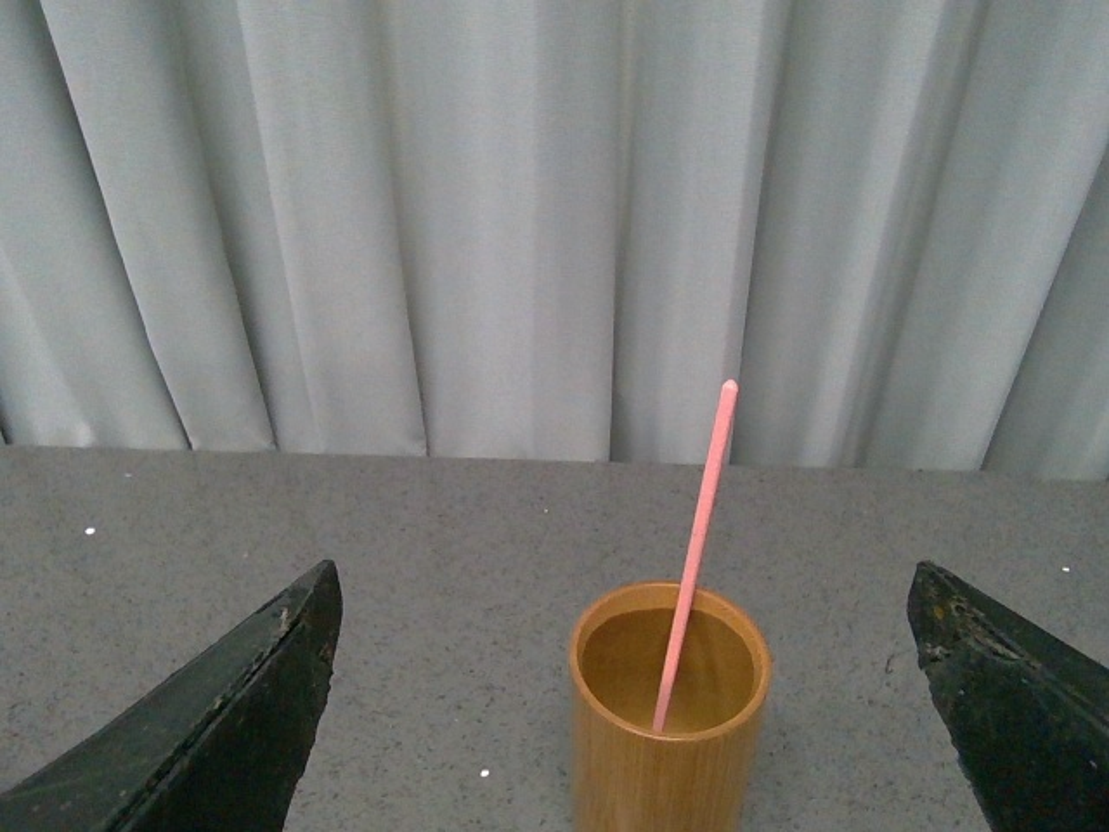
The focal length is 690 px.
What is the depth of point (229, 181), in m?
0.544
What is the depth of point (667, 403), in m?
0.629
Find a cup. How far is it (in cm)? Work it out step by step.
Position in the image: (680, 779)
Endpoints: (574, 707), (761, 707)
Size in pixels = 761 - 574 = 187 px
Actual size ~ 7.3 cm
Distance from the camera = focal length * actual size / size in pixels = 690 * 7.3 / 187 = 26.9 cm
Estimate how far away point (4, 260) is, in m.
0.560
